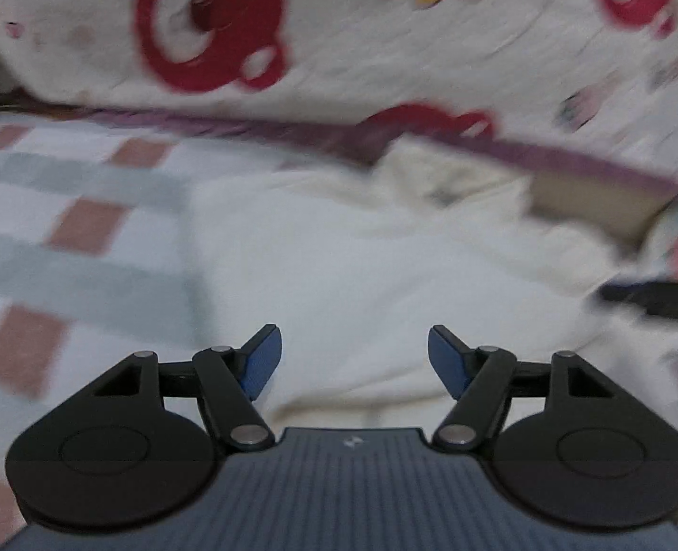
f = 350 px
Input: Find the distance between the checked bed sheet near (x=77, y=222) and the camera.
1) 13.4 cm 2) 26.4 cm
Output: 2
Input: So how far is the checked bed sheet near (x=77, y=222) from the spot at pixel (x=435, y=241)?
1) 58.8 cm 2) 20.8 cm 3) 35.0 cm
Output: 3
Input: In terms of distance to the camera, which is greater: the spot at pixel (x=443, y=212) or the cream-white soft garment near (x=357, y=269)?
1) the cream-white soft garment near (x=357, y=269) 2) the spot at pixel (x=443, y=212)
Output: 2
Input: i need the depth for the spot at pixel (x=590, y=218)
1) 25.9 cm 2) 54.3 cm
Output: 2
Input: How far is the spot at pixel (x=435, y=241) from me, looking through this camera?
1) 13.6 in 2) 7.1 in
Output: 1
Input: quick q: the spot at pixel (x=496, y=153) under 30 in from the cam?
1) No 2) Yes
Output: 2
